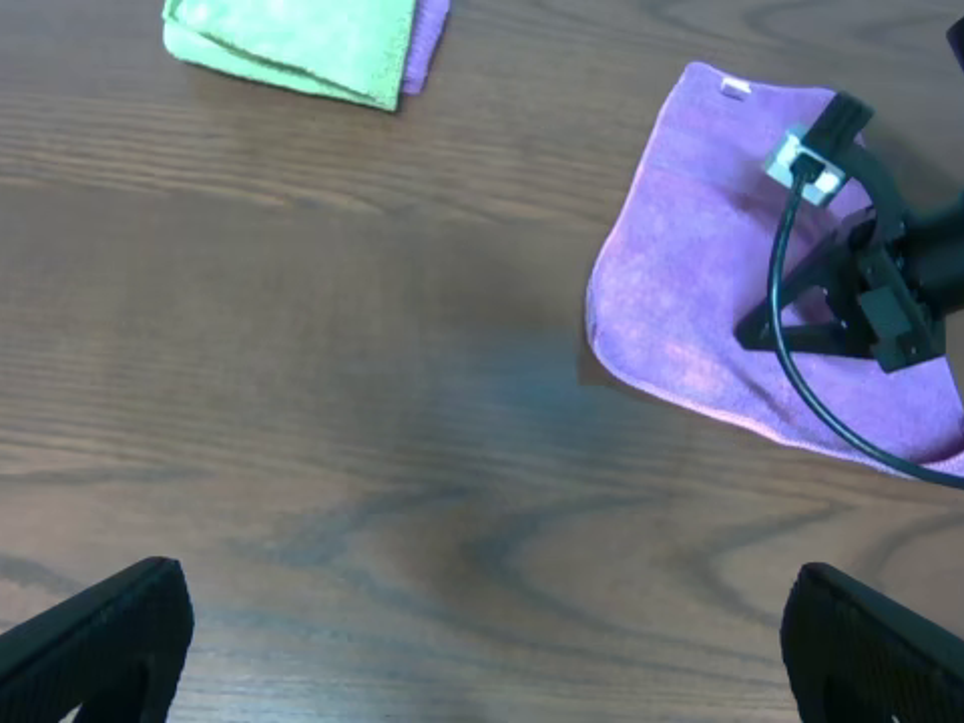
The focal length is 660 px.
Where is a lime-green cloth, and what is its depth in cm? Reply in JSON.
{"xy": [312, 47], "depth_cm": 42.7}
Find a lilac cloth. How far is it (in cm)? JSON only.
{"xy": [679, 278], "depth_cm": 42.3}
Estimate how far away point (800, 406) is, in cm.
38.8
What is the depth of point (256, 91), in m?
0.469
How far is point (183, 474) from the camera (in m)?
0.344
